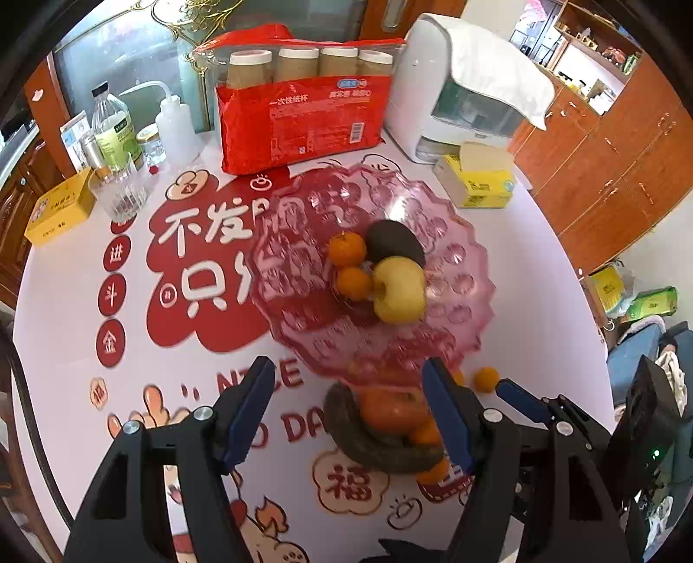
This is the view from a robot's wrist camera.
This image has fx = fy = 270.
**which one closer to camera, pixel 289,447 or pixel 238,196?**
The closer one is pixel 289,447.

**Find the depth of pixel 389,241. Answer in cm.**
It's about 29.6 cm away.

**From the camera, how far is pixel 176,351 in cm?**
It's 25.3 cm away.

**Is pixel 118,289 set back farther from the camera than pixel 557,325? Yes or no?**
No.

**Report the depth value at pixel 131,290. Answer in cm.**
Approximately 26.7 cm.

